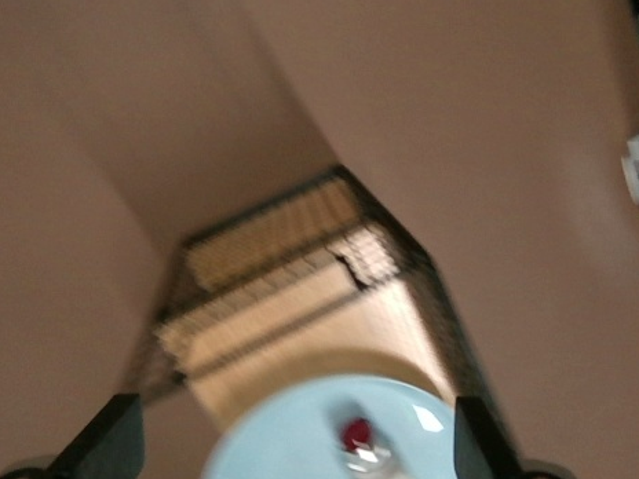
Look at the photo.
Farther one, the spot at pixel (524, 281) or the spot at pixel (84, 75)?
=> The spot at pixel (524, 281).
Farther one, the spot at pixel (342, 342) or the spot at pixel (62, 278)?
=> The spot at pixel (62, 278).
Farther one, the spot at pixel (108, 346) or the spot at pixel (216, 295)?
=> The spot at pixel (108, 346).
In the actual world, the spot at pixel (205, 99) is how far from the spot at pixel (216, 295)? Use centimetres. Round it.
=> 19 cm.
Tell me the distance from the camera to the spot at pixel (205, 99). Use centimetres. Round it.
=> 44 cm.
